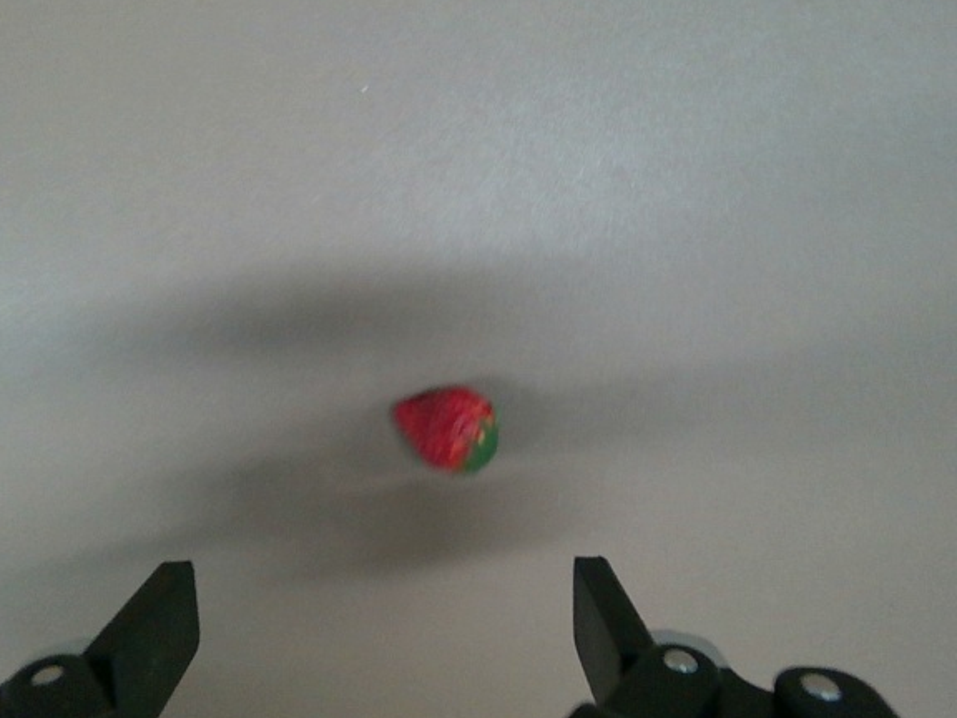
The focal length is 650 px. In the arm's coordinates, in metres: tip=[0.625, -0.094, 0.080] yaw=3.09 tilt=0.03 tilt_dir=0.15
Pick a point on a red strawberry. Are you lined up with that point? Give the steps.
Red strawberry: at (449, 424)
Spot straight below the gripper: (407, 468)
Gap right in the image ≈ 0.016 m
Gap up in the image ≈ 0.020 m
Image right, in the arm's axes = (cos(yaw), sin(yaw)) = (cos(3.09), sin(3.09)) = (-0.999, 0.052)
Image up, in the arm's axes = (-sin(yaw), cos(yaw)) = (-0.052, -0.999)
Move = gap right × image right + gap up × image up = 0.016 × (-0.999, 0.052) + 0.020 × (-0.052, -0.999) = (-0.017, -0.019) m
Target = tip + move = (0.625, -0.094) + (-0.017, -0.019) = (0.608, -0.113) m
Distance to move = √((-0.017)² + (-0.019)²) = 0.025 m
Lined up (within 0.02 m)? 0.025 ≥ 0.02, so no
